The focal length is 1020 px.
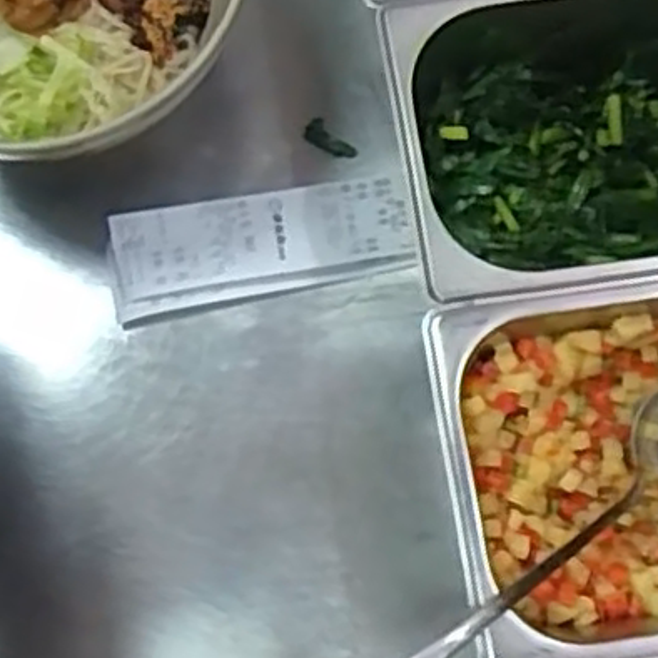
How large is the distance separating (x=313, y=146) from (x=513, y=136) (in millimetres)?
125

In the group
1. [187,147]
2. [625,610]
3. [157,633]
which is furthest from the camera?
[187,147]

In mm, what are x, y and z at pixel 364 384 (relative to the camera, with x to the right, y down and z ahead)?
(21, 33, 607)

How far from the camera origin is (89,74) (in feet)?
1.797

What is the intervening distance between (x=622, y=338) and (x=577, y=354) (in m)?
0.025

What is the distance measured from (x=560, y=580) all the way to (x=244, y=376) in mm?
209

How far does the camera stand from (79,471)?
1.945 ft

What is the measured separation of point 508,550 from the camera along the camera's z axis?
1.714 ft

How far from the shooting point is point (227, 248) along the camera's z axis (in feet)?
2.011

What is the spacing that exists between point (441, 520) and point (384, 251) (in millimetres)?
160

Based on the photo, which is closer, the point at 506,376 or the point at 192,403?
the point at 506,376

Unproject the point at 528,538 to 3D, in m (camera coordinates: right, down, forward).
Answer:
(0.101, 0.106, 0.530)

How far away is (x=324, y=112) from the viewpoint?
25.56 inches

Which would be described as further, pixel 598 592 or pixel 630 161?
pixel 630 161

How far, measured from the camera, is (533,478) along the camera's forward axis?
55.0cm

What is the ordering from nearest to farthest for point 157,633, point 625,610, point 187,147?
1. point 625,610
2. point 157,633
3. point 187,147

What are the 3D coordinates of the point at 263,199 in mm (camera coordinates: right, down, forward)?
(-40, -79, 619)

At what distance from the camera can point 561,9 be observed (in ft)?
1.837

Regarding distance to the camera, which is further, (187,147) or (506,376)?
(187,147)

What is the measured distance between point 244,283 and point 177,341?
0.174 feet

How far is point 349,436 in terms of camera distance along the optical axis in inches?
23.60

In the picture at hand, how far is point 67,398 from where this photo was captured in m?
0.604

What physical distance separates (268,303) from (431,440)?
12.5 cm
